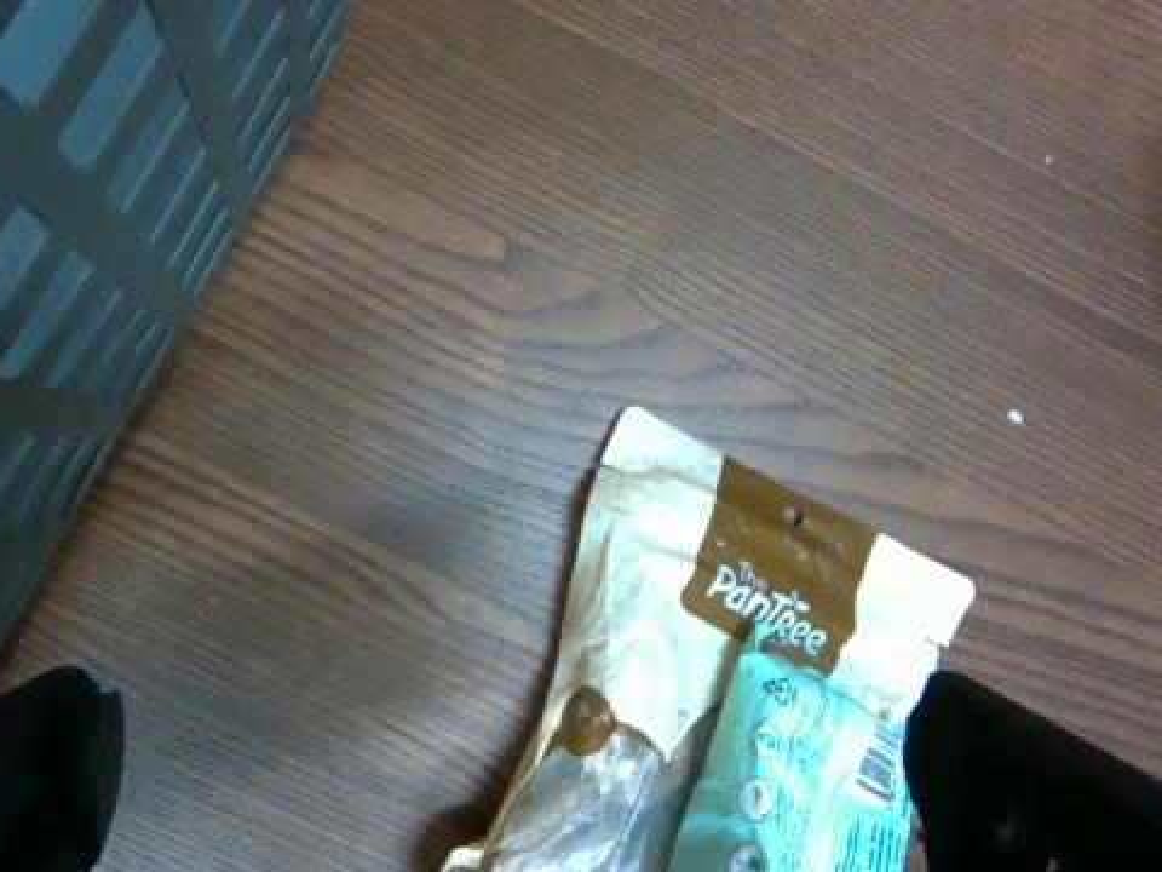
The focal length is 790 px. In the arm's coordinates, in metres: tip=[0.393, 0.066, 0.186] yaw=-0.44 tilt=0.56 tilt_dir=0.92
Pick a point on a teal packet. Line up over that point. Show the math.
Teal packet: at (800, 802)
Going straight down, the gripper lands at: (414, 577)
Gap right in the picture ~ 0.122 m
Gap up in the picture ~ -0.067 m
Picture right, in the arm's axes = (cos(yaw), sin(yaw)) = (cos(-0.44), sin(-0.44)) = (0.905, -0.426)
Picture up, in the arm's axes = (-sin(yaw), cos(yaw)) = (0.426, 0.905)
Move = gap right * picture right + gap up * picture up = 0.122 * (0.905, -0.426) + (-0.067) * (0.426, 0.905) = (0.082, -0.113) m
Goal = tip + move = (0.393, 0.066) + (0.082, -0.113) = (0.475, -0.047) m
Distance to move = sqrt(0.082**2 + (-0.113)**2) = 0.140 m
Lined up before the move (within 0.02 m)? 0.140 >= 0.02, so no
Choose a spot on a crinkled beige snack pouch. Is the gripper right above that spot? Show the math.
Crinkled beige snack pouch: at (717, 558)
Going straight down, the gripper lands at: (414, 577)
Gap right in the picture ~ 0.108 m
Gap up in the picture ~ 0.009 m
Picture right, in the arm's axes = (cos(yaw), sin(yaw)) = (cos(-0.44), sin(-0.44)) = (0.905, -0.426)
Picture up, in the arm's axes = (-sin(yaw), cos(yaw)) = (0.426, 0.905)
Move = gap right * picture right + gap up * picture up = 0.108 * (0.905, -0.426) + 0.009 * (0.426, 0.905) = (0.102, -0.038) m
Goal = tip + move = (0.393, 0.066) + (0.102, -0.038) = (0.495, 0.028) m
Distance to move = sqrt(0.102**2 + (-0.038)**2) = 0.109 m
Lined up (within 0.02 m)? 0.109 >= 0.02, so no
